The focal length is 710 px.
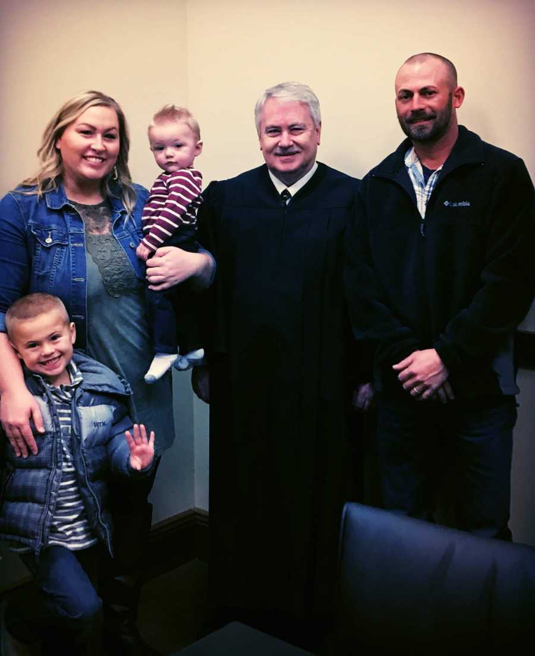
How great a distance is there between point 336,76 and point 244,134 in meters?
0.45

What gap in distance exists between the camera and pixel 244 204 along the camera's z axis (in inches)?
92.0

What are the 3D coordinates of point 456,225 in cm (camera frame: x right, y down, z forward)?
(53, -29, 199)

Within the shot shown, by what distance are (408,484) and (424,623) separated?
2.92 feet

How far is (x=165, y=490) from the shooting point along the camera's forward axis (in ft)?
9.91

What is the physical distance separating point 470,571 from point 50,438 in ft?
3.51

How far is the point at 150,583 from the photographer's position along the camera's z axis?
288cm

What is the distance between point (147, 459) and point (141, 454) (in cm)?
2

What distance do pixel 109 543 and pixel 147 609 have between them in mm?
904

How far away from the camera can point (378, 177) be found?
7.02ft

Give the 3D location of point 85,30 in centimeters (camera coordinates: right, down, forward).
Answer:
(-64, -104, 249)

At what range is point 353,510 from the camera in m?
1.40

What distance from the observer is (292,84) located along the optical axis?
7.19 feet

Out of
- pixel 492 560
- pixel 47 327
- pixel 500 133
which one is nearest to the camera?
pixel 492 560

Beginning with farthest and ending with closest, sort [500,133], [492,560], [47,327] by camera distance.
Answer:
[500,133] > [47,327] > [492,560]

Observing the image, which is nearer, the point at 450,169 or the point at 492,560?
the point at 492,560

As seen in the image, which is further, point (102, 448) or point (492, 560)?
point (102, 448)

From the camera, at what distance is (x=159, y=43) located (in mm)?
2785

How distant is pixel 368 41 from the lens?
8.07 ft

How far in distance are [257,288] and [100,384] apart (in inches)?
24.7

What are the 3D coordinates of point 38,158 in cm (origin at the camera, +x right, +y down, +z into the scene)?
(-68, -51, 212)

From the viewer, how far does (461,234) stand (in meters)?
1.98

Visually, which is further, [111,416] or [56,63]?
[56,63]
